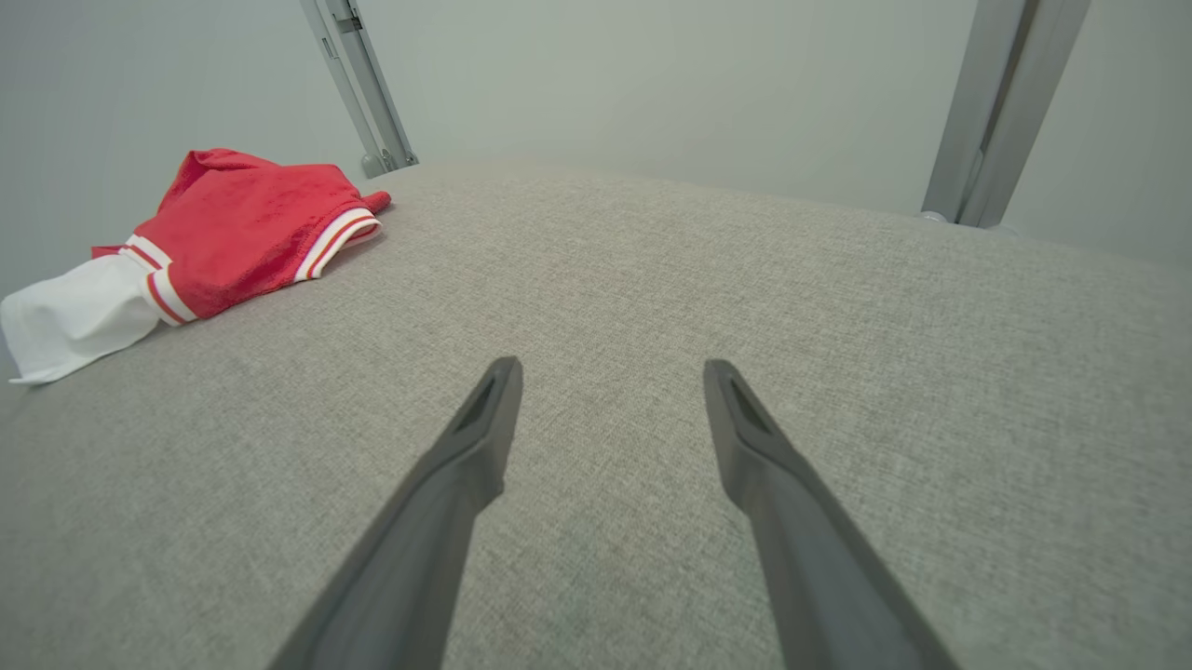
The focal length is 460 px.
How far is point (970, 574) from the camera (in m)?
0.107
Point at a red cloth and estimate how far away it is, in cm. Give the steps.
Position in the image: (254, 221)
Opposite edges: (134, 259), (348, 179)
Size in pixels = √((348 - 134)² + (259 - 179)²) = 228 px
True size ≈ 14.5 cm
Depth = focal length × true size / size in pixels = 460 × 14.5 / 228 = 29.3 cm
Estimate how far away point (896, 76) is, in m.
0.446
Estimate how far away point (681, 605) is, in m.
0.113
